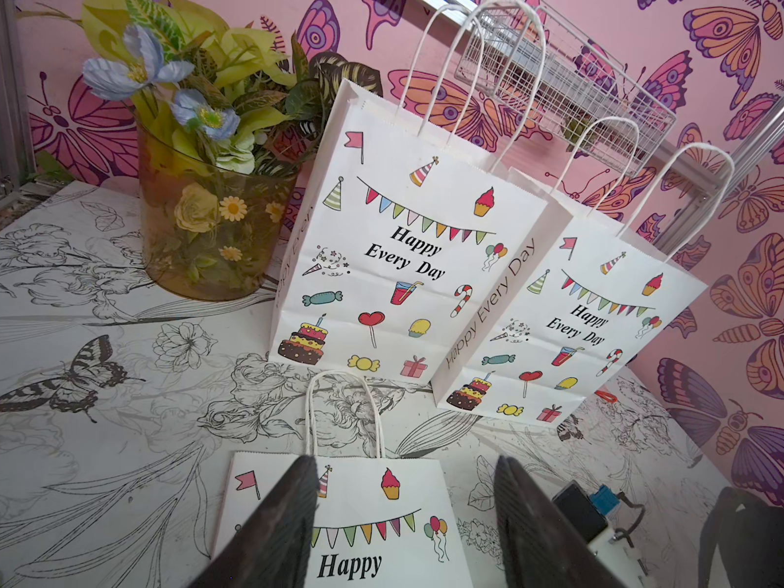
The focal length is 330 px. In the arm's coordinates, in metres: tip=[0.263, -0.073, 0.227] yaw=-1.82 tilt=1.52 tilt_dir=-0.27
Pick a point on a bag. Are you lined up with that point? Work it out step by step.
Bag: pixel (413, 225)
Spot straight below the gripper: below the image
Error right in the image ≈ 0.010 m
Error up in the image ≈ 0.241 m
Image right, in the arm's axes = (cos(yaw), sin(yaw)) = (cos(-1.82), sin(-1.82)) = (-0.247, -0.969)
Image up, in the arm's axes = (-sin(yaw), cos(yaw)) = (0.969, -0.247)
Move = error right × image right + error up × image up = 0.010 × (-0.247, -0.969) + 0.241 × (0.969, -0.247) = (0.231, -0.069) m
Goal = tip + move = (0.263, -0.073) + (0.231, -0.069) = (0.494, -0.142) m
Length of the move = √(0.231² + (-0.069)²) = 0.241 m
Lined up (within 0.02 m)? 0.241 ≥ 0.02, so no
